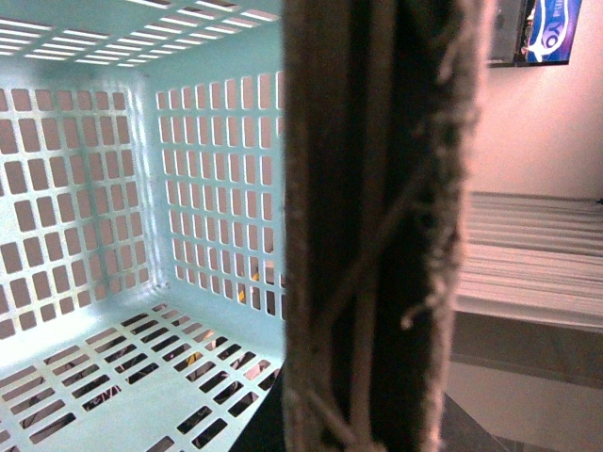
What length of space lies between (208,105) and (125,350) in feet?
0.698

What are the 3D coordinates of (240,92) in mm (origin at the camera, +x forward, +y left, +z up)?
(263, 42, 97)

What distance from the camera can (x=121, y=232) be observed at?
0.319 m

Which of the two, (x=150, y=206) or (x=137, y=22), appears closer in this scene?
(x=137, y=22)

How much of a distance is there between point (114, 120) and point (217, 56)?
4.20 inches

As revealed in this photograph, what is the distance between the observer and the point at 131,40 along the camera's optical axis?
0.224 metres

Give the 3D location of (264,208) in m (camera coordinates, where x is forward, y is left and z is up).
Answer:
(0.280, 0.027, 0.017)

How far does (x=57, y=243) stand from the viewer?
28.0 cm

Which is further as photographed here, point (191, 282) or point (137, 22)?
point (191, 282)

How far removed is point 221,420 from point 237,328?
3.26 inches

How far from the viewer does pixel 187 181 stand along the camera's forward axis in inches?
12.40

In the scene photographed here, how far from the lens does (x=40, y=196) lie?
265 mm

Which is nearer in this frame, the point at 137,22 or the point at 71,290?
the point at 137,22

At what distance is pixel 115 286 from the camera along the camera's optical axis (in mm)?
327

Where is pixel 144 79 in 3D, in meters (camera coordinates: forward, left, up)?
(0.294, 0.123, 0.119)

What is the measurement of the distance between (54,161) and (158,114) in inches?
3.36

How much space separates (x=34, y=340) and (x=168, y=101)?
0.209m

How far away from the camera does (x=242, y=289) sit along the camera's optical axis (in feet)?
1.104

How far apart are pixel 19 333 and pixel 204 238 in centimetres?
15.0

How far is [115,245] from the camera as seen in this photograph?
0.319m

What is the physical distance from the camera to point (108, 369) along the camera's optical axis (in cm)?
27.3
